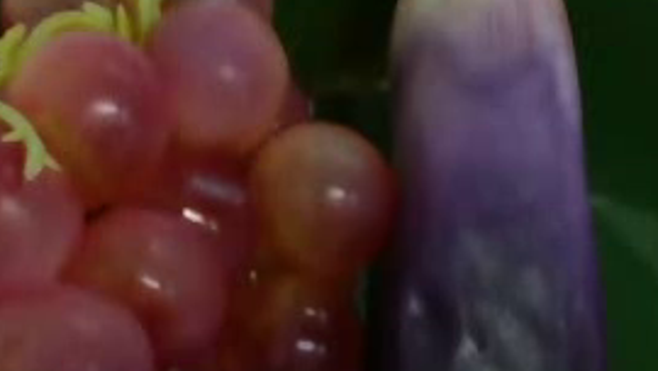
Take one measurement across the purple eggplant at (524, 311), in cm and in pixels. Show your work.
True size ~ 2.8 cm
Edges: (385, 309), (602, 313)
Apparent size = sqrt((602 - 385)**2 + (313 - 309)**2) = 217 px
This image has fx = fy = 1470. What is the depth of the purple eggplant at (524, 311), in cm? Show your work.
Distance = focal length * true size / apparent size = 1470 * 2.8 / 217 = 19.0 cm
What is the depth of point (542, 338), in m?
0.187
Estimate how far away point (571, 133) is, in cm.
19.5
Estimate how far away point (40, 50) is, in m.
0.181
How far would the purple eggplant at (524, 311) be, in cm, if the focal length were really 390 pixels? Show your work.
Distance = focal length * true size / apparent size = 390 * 2.8 / 217 = 5.0 cm
